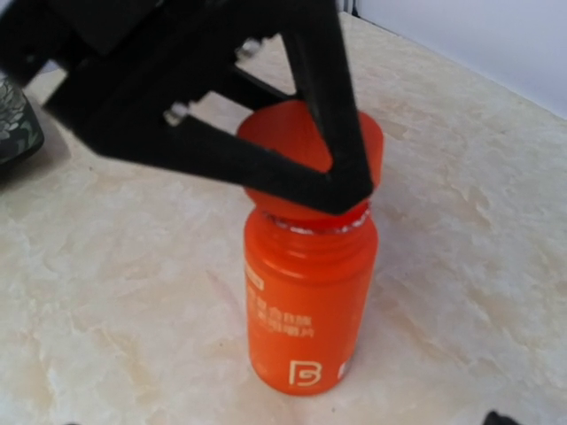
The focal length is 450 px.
In this image, the point at <340, 368> is behind the point at <291, 282> by roughly forty-four millimetres.
The scene depth at the point at <170, 343> is two hundred thirty-three millimetres.
The point at <462, 35> has a depth from the camera of five hundred fifty-eight millimetres.
Behind the point at <188, 75>, at a greater camera distance, sits the point at <131, 364>, by one hundred thirty-three millimetres.
Looking through the camera, the point at <323, 228> is about one hundred fifty-one millimetres away.
From the point at <131, 364> to the point at <188, 75> it is one hundred eighty millimetres.
